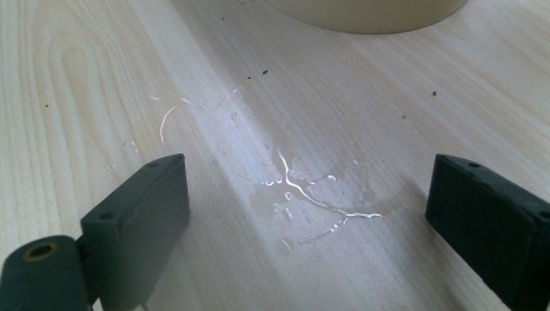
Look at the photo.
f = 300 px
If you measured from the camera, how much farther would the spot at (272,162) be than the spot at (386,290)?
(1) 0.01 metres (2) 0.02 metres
2
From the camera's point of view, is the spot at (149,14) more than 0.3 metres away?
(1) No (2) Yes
1
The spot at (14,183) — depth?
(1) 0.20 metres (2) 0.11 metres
2
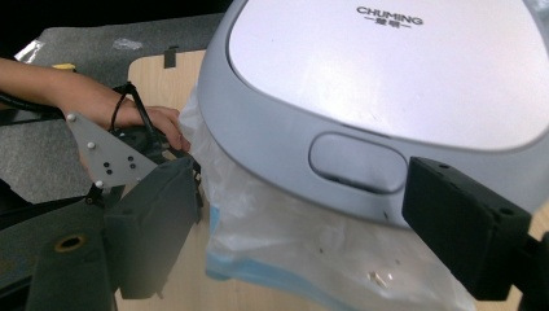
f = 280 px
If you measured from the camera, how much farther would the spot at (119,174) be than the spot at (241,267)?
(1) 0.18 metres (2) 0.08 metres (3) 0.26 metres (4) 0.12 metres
2
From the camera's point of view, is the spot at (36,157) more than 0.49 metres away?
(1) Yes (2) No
1
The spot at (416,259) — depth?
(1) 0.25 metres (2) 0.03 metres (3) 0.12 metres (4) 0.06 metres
3
